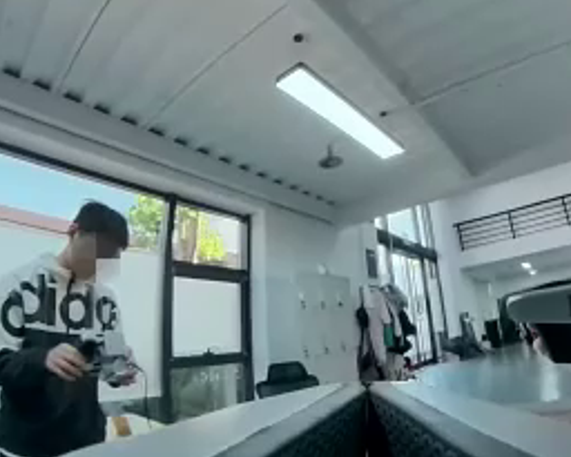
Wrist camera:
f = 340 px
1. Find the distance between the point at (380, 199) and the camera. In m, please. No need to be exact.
3.9 m
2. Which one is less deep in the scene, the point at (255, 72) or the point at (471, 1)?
the point at (471, 1)
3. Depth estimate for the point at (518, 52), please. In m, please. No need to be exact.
1.7 m
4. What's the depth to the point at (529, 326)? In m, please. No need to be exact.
0.3 m
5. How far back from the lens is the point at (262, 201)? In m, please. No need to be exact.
3.7 m
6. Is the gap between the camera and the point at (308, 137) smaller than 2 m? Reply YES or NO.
NO
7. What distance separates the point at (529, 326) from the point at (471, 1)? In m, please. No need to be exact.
1.9 m
